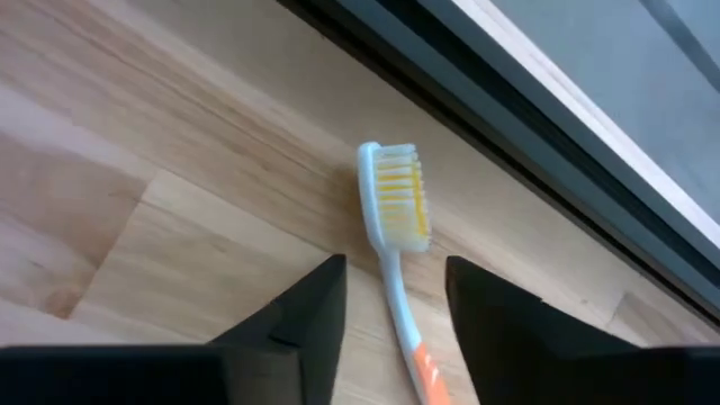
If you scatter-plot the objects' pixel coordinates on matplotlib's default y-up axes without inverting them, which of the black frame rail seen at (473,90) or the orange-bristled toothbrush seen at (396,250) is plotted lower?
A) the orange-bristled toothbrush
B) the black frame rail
B)
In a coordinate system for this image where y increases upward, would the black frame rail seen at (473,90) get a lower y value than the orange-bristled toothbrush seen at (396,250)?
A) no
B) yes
A)
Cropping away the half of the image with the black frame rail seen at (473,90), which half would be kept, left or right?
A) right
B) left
B)
